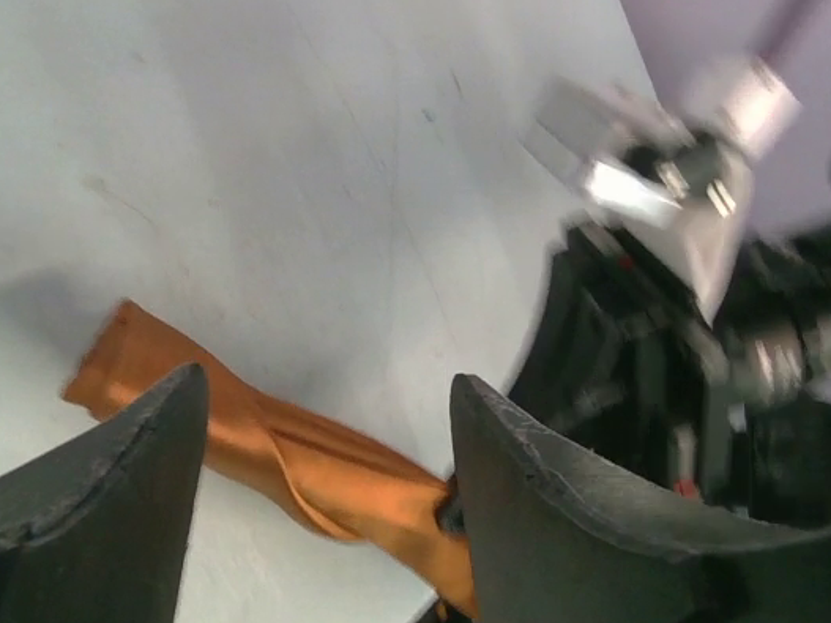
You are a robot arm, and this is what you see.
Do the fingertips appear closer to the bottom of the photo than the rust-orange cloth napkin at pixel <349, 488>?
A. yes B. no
B
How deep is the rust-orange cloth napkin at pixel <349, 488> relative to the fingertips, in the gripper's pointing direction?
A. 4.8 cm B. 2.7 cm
B
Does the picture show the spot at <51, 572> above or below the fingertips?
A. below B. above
A
